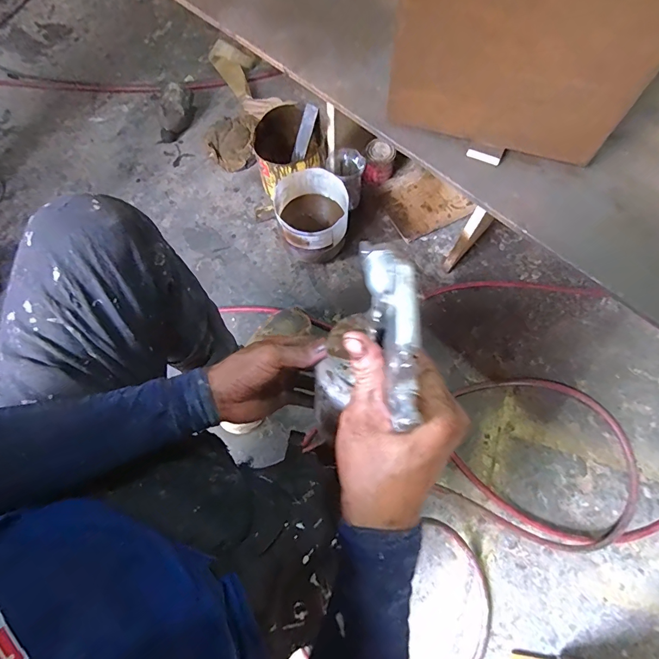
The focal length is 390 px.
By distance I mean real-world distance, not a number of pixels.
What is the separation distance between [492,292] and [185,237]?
2.387 feet

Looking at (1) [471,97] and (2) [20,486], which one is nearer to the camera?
(2) [20,486]

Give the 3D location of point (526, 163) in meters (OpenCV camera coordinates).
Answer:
(0.245, -0.205, 0.483)

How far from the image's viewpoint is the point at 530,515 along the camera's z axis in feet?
2.402

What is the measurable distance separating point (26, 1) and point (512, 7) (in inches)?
65.69

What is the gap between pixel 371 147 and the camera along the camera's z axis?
36.30 inches

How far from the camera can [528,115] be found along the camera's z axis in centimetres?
43.3

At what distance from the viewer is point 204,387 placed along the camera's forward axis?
1.220 feet

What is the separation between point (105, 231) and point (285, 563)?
0.421m

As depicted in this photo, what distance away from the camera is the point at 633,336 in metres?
0.854

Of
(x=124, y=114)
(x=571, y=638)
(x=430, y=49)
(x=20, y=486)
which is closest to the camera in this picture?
(x=20, y=486)

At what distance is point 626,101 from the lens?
387mm

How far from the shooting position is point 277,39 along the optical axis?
22.42 inches

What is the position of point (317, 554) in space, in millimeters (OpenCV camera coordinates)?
(-15, 283, 488)

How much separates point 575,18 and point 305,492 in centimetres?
57.2

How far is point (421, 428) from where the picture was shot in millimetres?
237

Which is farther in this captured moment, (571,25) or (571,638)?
(571,638)

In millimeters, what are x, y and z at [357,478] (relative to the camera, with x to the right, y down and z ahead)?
(18, 96, 249)

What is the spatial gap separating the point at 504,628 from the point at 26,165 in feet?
4.974

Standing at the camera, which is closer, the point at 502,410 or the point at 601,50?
the point at 601,50

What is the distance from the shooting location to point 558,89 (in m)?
0.400

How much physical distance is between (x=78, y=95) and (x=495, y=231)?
4.055ft

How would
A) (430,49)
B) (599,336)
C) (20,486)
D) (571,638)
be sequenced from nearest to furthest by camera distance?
(20,486) → (430,49) → (571,638) → (599,336)
